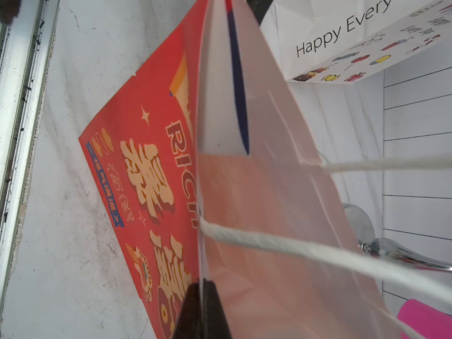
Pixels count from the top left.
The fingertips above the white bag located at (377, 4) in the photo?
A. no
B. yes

A

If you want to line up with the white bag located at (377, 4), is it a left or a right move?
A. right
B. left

A

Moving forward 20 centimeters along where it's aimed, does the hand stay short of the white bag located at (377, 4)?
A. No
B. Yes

B

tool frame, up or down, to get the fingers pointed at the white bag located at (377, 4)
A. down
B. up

B

